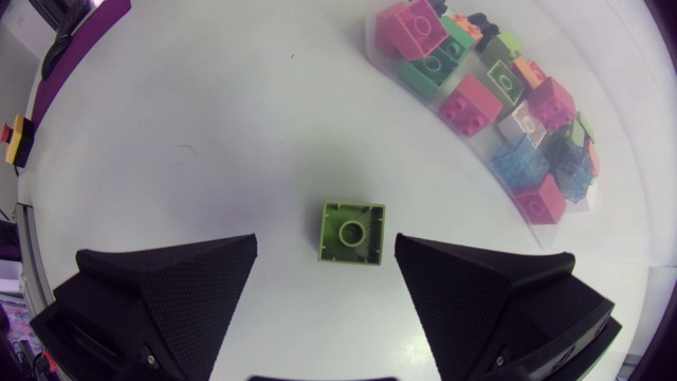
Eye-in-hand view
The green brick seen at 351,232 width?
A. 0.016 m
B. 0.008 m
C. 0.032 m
C
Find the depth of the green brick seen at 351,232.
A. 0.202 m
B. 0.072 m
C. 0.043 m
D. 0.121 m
D
